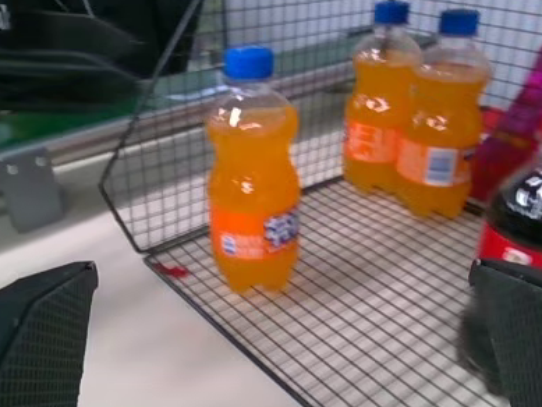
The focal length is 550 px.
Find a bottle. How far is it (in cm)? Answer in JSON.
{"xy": [251, 124], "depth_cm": 32.0}
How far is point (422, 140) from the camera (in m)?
0.422
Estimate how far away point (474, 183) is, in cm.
47.1
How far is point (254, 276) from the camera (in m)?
0.361
